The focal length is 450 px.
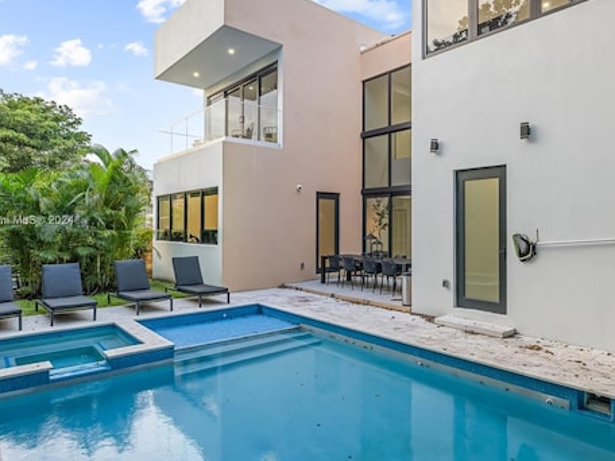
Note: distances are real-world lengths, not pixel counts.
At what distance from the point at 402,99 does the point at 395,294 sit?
571 cm

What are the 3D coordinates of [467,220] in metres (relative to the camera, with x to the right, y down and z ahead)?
(2.72, -0.17, 7.41)

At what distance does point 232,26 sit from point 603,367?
10.2 meters

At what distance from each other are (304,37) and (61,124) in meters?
16.6

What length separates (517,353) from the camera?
225 inches

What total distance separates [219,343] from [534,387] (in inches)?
184

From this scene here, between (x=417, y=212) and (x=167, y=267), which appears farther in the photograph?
(x=167, y=267)

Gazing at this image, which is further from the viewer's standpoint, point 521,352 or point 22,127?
point 22,127

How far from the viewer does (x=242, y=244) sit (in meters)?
11.3

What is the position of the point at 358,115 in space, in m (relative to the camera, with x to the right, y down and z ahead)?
(1.58, -3.55, 13.57)

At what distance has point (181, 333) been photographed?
7.97 meters

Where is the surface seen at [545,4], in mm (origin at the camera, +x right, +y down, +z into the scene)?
(3517, -3331, 6302)

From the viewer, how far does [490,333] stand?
6593 millimetres

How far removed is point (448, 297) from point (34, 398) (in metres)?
6.09

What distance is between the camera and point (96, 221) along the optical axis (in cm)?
1039

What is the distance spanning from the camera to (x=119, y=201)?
438 inches

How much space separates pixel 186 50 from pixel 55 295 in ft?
23.7

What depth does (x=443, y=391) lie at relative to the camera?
540 centimetres

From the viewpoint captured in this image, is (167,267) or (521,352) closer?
(521,352)

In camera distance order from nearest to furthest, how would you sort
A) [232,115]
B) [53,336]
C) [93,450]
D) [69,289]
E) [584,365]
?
[93,450]
[584,365]
[53,336]
[69,289]
[232,115]

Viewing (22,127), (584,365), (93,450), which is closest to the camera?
(93,450)

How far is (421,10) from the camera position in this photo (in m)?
8.04

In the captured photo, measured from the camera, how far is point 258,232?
11575mm
